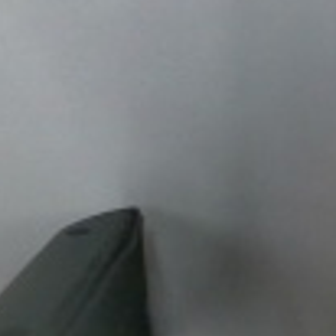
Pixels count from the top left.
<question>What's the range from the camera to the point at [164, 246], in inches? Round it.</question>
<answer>Maybe 4 inches.</answer>
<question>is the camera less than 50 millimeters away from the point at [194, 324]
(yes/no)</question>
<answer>no</answer>
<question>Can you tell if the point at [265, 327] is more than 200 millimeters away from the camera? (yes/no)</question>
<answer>no</answer>
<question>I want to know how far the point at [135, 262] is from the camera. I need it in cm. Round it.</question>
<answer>Approximately 9 centimeters.</answer>
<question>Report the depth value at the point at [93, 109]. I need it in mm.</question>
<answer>The point at [93, 109] sits about 105 millimeters away.</answer>
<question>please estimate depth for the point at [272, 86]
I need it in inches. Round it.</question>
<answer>4 inches from the camera.</answer>
